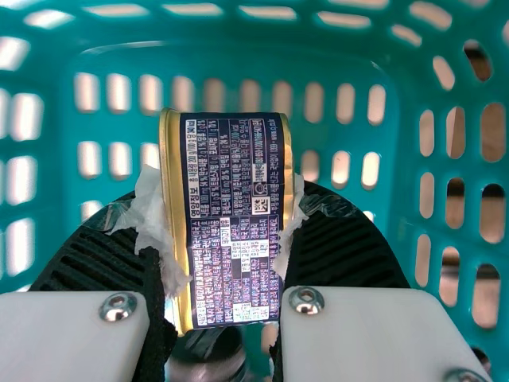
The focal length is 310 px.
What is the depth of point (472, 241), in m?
0.135
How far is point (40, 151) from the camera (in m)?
0.159
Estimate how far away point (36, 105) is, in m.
0.154
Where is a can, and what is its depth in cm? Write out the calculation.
Location: (235, 218)
Opposite edges: (221, 113), (243, 324)
Size in the image = √((243 − 221)² + (324 − 113)²) = 212 px
Real size ≈ 8.0 cm
Depth = focal length × real size ÷ size in the image = 310 × 8.0 ÷ 212 = 11.7 cm
